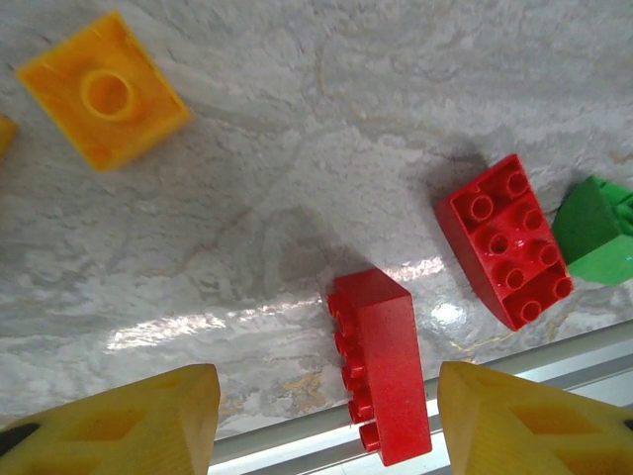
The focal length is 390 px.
If a tool must reach the orange square brick at (97, 84) from the side facing the green brick at (591, 227), is that left or right, from the camera's view? Answer: Right
Knock the green brick at (591, 227) into the red lego at (493, 223): which way does the red lego at (493, 223) go on camera, left or right? Answer: Left
With y pointing up, when moving the mouse from the green brick at (591, 227) to the orange square brick at (97, 84), is the vertical offset positive or negative? Answer: Positive
Which of the orange square brick at (97, 84) or the red lego at (493, 223) has the larger y coordinate if y increases downward in the image? Answer: The red lego
Suppose a pointer is wrongly resting on the orange square brick at (97, 84) instead of the red lego at (493, 223). To fix it, should it slide right or left in the picture? Answer: Right
